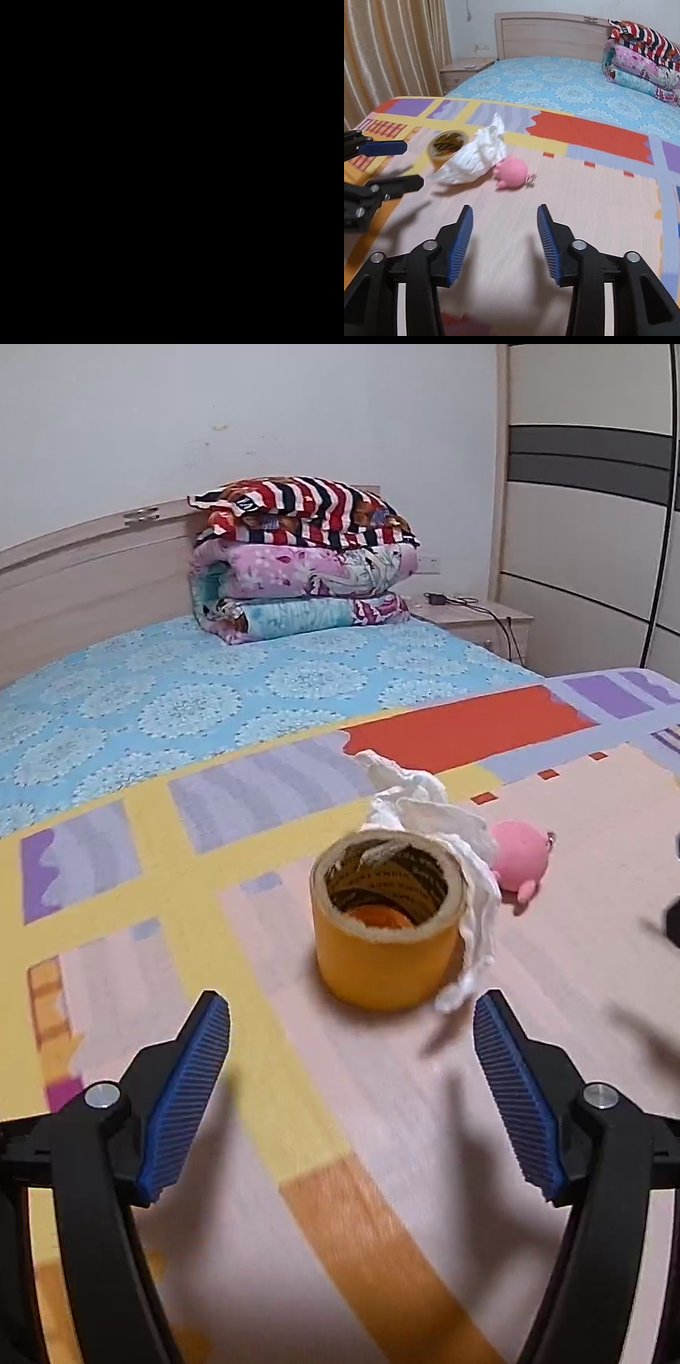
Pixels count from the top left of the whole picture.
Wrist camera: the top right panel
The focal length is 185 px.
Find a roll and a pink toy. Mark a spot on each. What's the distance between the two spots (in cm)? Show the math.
Roll: at (446, 148), depth ≈ 19.2 cm
Pink toy: at (511, 173), depth ≈ 17.9 cm
Offset in the image plane ≈ 7.5 cm
Depth offset = 19.2 − 17.9 = 1.3 cm
Total distance = √(offset in the image plane² + depth offset²) = √(7.5² + 1.3²) = 7.6 cm
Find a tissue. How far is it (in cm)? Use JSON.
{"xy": [478, 157], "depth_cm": 17.7}
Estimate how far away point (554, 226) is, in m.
0.098
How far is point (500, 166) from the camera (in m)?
0.186
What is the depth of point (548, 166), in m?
0.204
